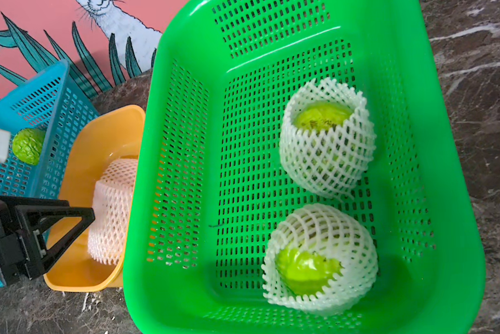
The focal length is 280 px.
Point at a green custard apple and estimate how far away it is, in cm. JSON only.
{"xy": [305, 270], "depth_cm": 19.4}
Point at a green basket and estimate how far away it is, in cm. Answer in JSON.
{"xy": [316, 12], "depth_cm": 33.9}
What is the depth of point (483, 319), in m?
0.21
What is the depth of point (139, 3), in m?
0.46
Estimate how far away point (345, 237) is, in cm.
20.2
